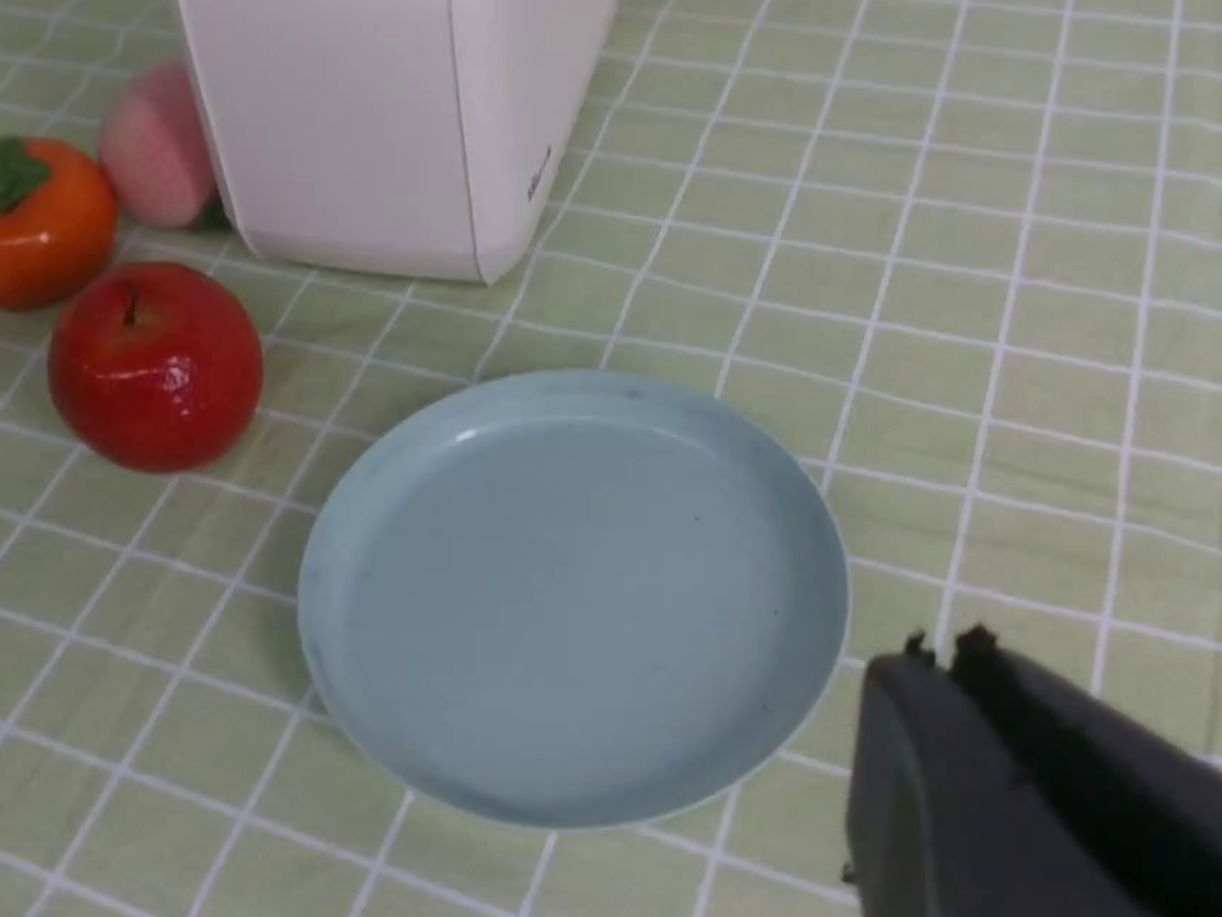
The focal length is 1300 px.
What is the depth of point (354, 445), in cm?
52.6
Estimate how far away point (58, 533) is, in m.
0.519
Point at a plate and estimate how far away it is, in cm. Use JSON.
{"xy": [575, 600], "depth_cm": 46.0}
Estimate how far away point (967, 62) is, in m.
0.628
